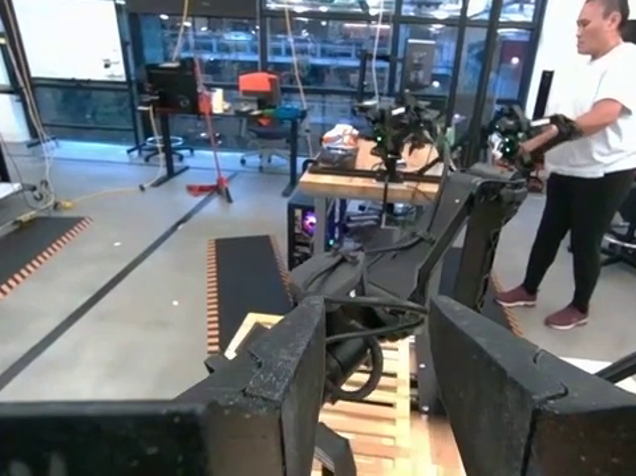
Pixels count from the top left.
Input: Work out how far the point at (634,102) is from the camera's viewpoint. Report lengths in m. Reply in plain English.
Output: The distance from the camera to the point at (634,102) is 1.97 metres.
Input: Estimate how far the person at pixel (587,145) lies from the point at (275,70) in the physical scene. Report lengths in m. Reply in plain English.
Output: The distance of the point at (275,70) from the person at pixel (587,145) is about 3.68 metres.
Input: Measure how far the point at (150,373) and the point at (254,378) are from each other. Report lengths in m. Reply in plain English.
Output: Measured point to point, the point at (150,373) and the point at (254,378) are 2.31 metres apart.
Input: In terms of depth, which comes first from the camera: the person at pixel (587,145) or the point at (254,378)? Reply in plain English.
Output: Of the person at pixel (587,145) and the point at (254,378), the shallower in depth is the point at (254,378).
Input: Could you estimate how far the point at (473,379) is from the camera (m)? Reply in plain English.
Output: The photo places the point at (473,379) at a depth of 0.08 metres.
